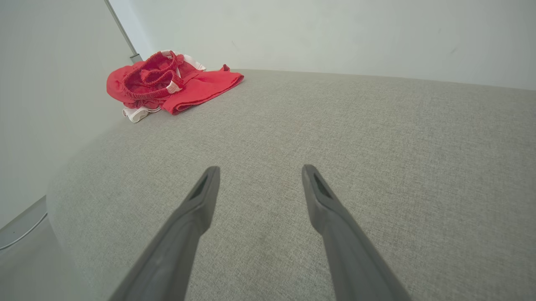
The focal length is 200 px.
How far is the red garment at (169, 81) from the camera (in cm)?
40.3
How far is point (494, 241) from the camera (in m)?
0.126
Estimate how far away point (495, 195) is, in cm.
14.6
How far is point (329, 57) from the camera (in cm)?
53.3
